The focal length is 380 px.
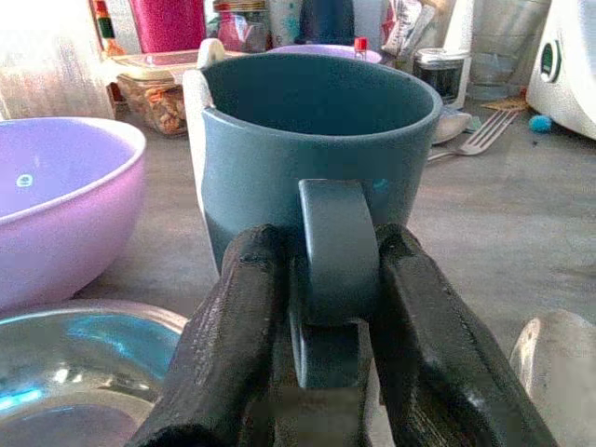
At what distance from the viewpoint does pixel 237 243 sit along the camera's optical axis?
0.287ft

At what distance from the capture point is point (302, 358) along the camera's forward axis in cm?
8.5

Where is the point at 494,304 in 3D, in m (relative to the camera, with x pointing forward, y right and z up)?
(0.154, 0.082, -0.036)

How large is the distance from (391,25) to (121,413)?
497mm

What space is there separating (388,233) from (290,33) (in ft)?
1.628

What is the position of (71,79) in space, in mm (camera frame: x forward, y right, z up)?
(309, -186, 113)

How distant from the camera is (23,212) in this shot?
116 mm

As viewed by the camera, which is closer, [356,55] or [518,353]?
[518,353]

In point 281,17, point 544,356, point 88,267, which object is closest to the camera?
point 544,356

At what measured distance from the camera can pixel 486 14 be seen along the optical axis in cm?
43.5

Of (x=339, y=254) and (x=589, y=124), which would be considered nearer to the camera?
(x=339, y=254)

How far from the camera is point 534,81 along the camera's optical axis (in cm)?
40.3

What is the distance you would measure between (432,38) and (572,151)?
0.221 meters

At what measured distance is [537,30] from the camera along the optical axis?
43.1 centimetres

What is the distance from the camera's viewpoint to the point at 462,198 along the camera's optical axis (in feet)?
0.786

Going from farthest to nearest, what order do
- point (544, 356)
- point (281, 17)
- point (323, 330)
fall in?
point (281, 17) → point (544, 356) → point (323, 330)

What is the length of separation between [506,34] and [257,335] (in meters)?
0.518

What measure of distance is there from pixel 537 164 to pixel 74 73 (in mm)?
378

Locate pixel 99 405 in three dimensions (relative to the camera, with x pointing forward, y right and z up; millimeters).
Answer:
(124, -65, -62)

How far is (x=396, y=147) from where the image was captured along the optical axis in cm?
8.9

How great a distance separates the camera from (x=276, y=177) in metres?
0.090

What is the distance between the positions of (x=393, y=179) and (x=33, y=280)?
0.126 m

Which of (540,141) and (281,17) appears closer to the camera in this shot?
(540,141)
